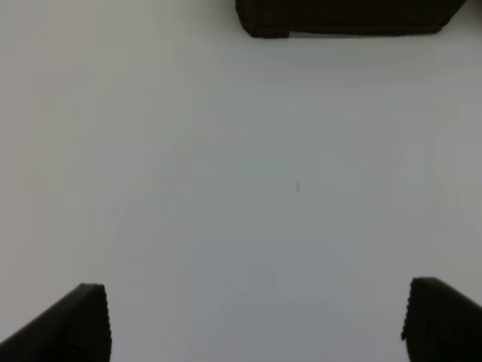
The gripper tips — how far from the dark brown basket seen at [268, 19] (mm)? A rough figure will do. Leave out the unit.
423
